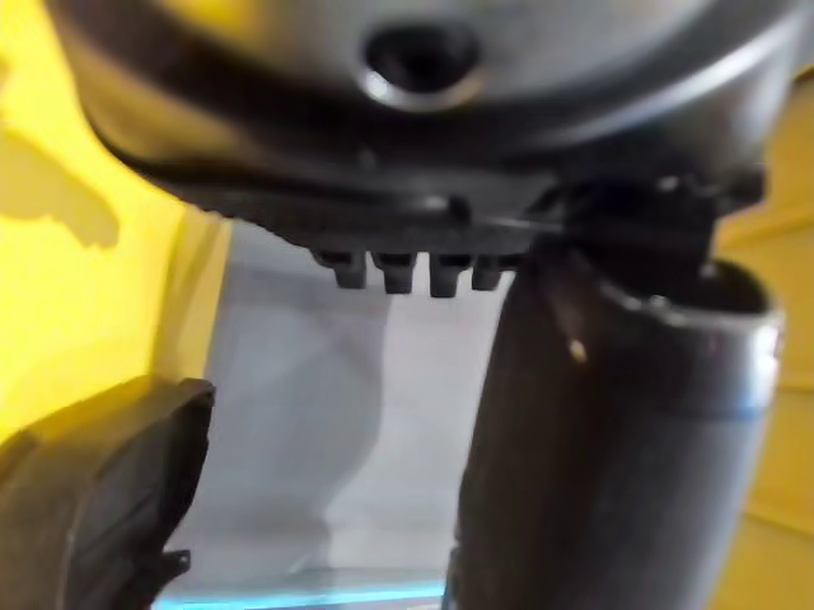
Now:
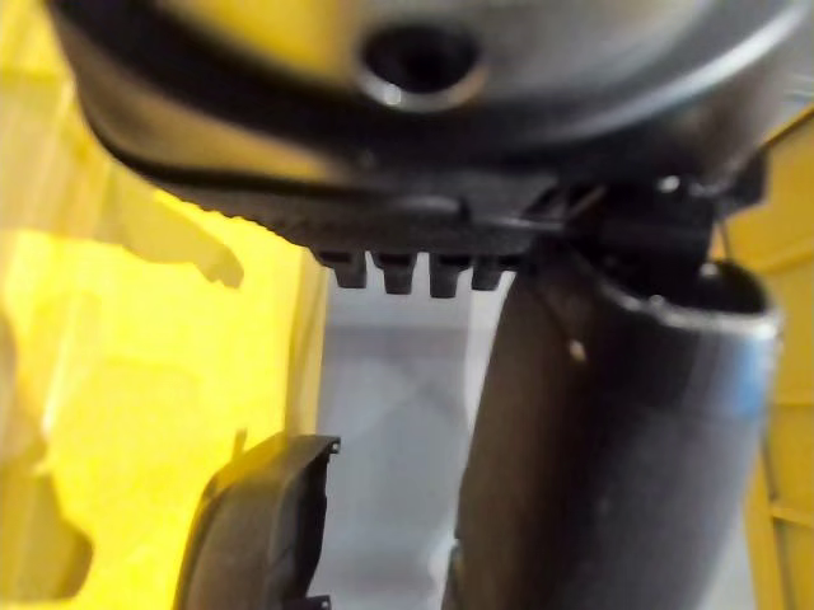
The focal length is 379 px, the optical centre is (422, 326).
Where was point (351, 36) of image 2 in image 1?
moved
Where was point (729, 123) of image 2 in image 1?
on the gripper
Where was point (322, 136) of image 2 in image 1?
on the gripper
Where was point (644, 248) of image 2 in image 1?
on the gripper
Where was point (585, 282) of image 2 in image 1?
on the gripper
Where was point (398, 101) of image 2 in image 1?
moved
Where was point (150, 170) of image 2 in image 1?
on the gripper
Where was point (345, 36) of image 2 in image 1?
moved
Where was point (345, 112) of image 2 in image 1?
on the gripper
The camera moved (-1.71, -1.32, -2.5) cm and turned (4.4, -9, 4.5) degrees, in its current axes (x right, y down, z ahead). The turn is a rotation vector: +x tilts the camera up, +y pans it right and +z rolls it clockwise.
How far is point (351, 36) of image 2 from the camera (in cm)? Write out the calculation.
In image 1: it moved, so can't triangulate
Estimated depth ≈ 3.8 cm
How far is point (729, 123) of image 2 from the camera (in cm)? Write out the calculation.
In image 1: it moves with the camera, so can't triangulate
Estimated depth ≈ 4.3 cm
